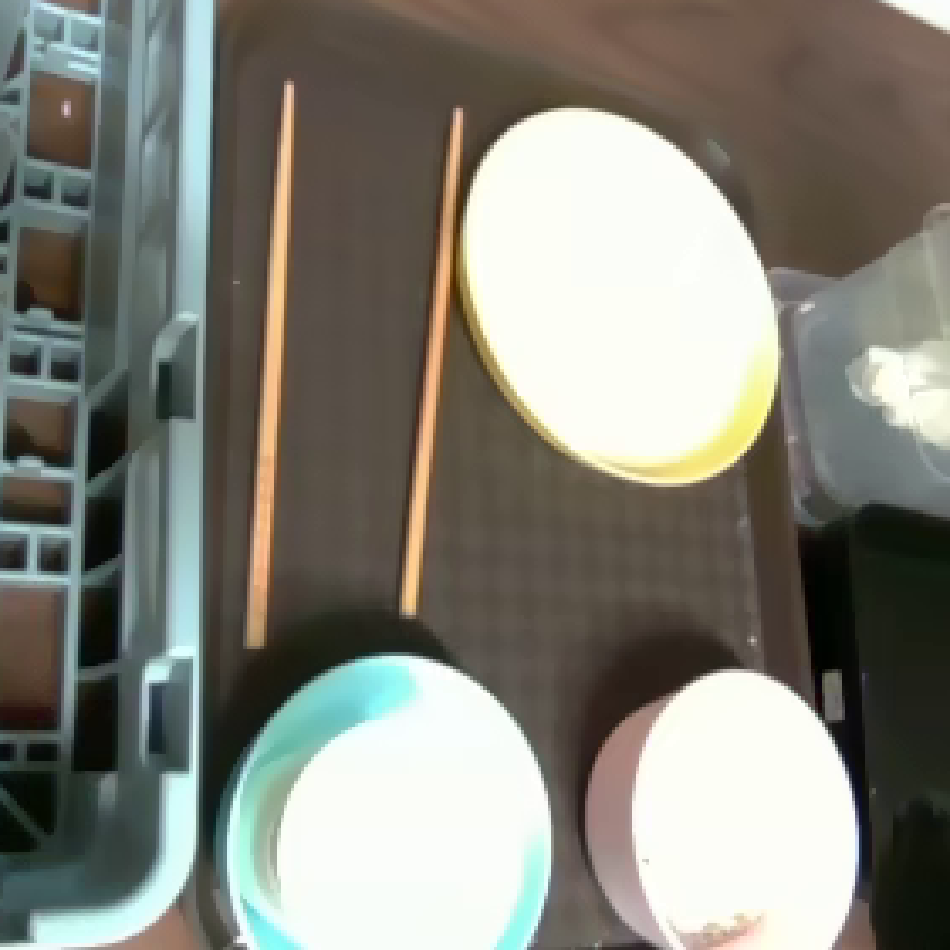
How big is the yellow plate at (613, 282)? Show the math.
True span ≈ 18.5 cm
Edges: (527, 119), (705, 476)
Span in the image = √((705 − 527)² + (476 − 119)²) = 399 px
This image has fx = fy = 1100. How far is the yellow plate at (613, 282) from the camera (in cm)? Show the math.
Distance = focal length × true span ÷ span in the image = 1100 × 18.5 ÷ 399 = 51.0 cm
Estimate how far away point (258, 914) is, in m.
0.335
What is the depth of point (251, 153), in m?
0.453
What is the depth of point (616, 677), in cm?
47.3
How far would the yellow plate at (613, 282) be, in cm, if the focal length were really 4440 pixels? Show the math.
Distance = focal length × true span ÷ span in the image = 4440 × 18.5 ÷ 399 = 205.9 cm
